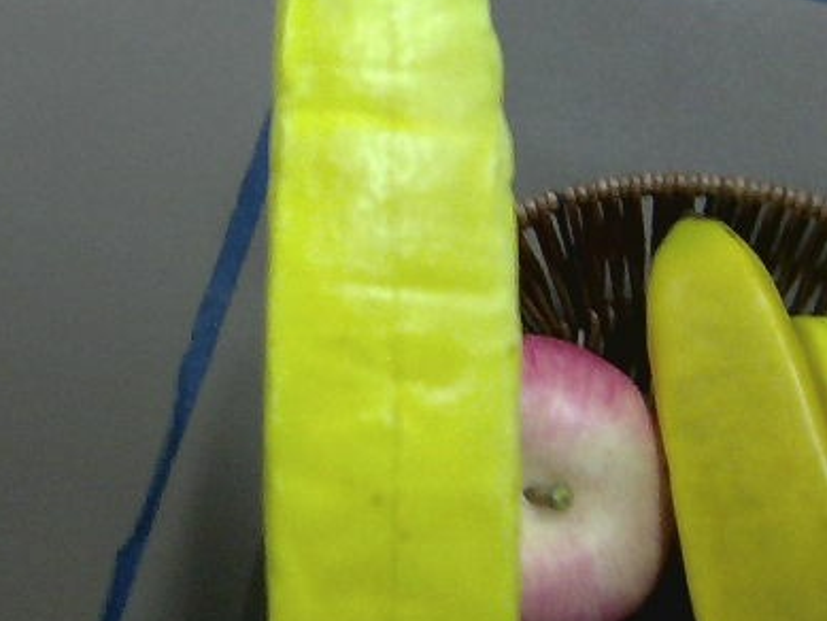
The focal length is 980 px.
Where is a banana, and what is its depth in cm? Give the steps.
Position in the image: (392, 256)
Endpoints: (268, 248), (515, 248)
Apparent size = 515 - 268 = 247 px
Real size: about 2.8 cm
Distance from the camera = focal length * real size / apparent size = 980 * 2.8 / 247 = 11.1 cm
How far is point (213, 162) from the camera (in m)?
0.375
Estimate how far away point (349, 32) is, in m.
0.111
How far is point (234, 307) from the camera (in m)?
0.358
